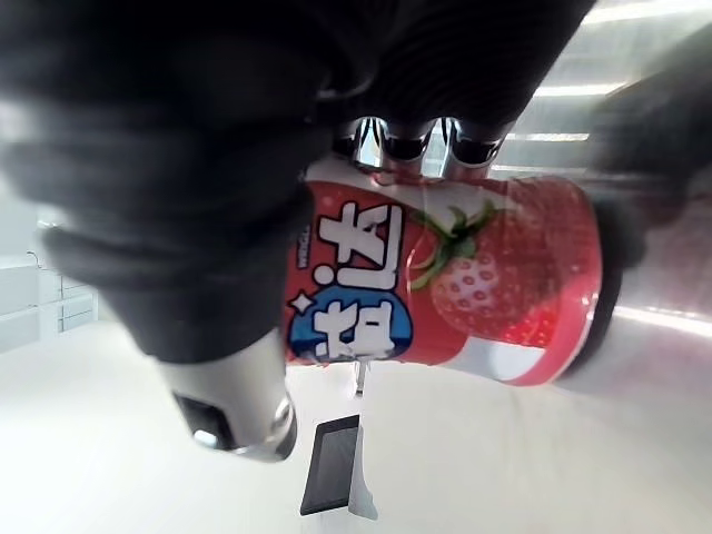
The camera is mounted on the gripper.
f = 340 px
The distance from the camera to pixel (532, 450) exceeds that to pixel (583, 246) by 1.5 in.
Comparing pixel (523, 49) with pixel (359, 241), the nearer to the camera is pixel (523, 49).
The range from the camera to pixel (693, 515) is 3.6 in.
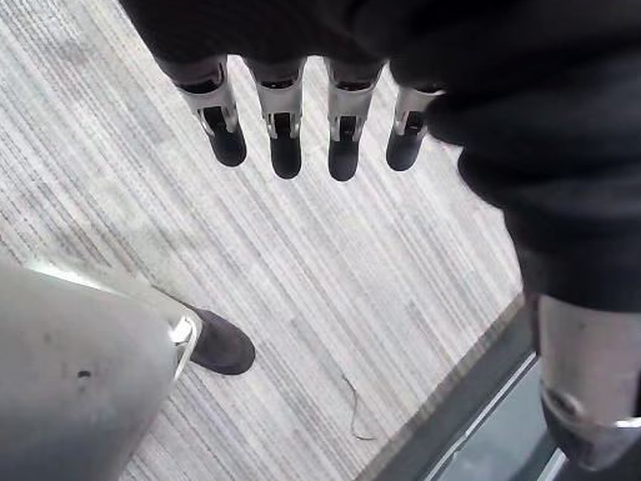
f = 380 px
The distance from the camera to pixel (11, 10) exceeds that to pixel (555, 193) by 17.4 in.
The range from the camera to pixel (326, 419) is 21.5 in.
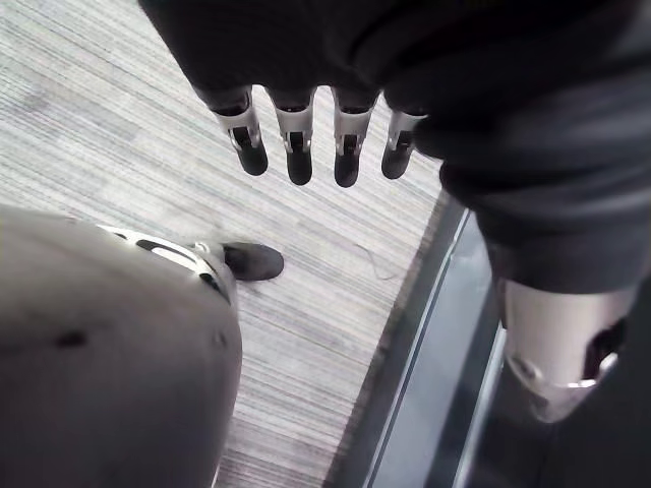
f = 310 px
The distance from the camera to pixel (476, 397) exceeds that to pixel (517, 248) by 17.5 in.
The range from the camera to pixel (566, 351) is 2.9 in.
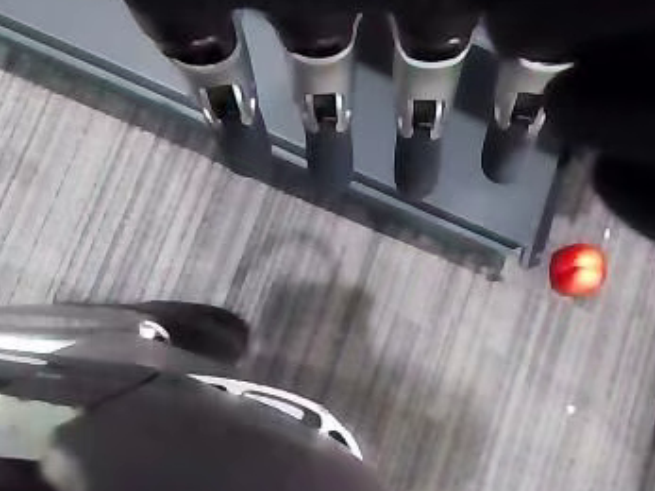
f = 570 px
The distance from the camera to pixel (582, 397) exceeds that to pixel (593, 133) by 21.5 in.
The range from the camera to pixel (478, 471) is 23.0 in.
